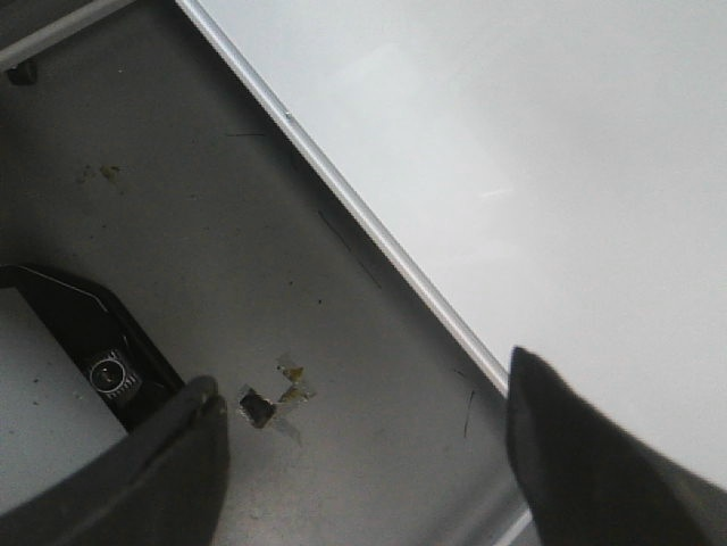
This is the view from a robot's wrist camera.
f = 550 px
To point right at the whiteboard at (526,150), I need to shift 10.1 centimeters right and 1.3 centimeters up.
